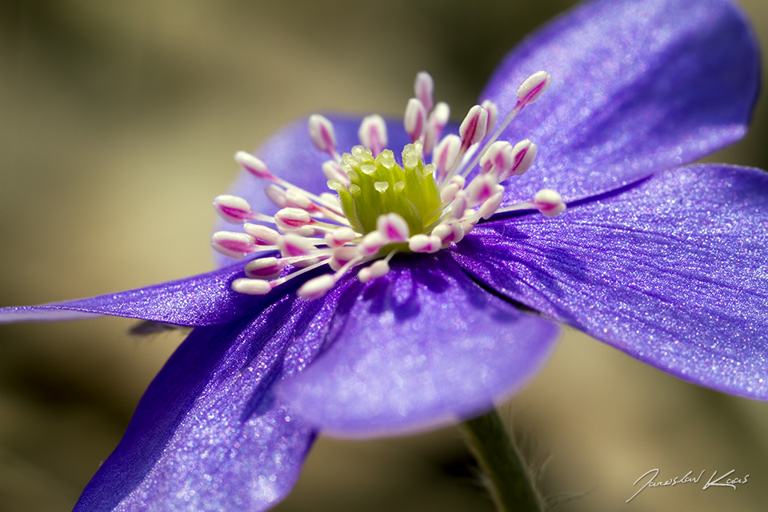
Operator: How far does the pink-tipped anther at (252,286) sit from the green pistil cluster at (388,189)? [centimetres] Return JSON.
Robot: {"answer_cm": 0.6}
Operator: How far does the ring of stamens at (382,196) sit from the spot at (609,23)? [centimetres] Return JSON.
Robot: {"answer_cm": 1.3}
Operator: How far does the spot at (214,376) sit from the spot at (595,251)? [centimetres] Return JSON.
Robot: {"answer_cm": 1.2}
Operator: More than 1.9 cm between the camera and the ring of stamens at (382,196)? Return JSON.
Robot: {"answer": true}
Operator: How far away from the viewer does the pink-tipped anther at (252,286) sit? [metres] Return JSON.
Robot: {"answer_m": 0.032}
